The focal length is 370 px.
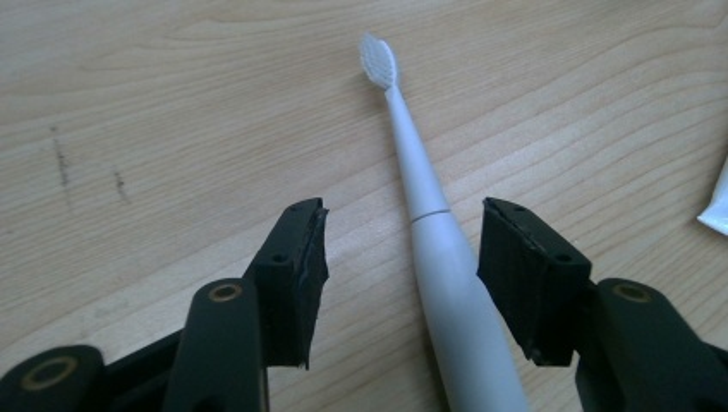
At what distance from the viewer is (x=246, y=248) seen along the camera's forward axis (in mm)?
149

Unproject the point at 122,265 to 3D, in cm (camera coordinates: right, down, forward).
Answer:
(-9.5, 2.3, 14.6)

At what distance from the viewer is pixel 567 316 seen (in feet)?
0.233

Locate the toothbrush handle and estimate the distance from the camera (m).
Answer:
[438,258], 0.132 m

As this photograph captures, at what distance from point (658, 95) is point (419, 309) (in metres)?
0.151

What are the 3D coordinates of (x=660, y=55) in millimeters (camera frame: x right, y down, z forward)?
(143, -73, 179)

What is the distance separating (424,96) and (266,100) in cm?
7.2

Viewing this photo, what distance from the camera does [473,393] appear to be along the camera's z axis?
0.119 meters

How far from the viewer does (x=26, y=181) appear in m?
0.155

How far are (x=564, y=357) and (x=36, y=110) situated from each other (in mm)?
218

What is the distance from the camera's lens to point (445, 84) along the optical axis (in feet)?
0.565

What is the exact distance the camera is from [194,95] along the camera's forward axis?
0.551ft

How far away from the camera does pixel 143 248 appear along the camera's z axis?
148 millimetres

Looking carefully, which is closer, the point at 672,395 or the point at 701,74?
the point at 672,395

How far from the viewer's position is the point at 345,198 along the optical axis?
15.6 cm

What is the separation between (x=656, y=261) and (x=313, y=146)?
0.492ft

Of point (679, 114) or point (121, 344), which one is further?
point (679, 114)

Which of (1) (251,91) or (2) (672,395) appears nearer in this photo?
(2) (672,395)
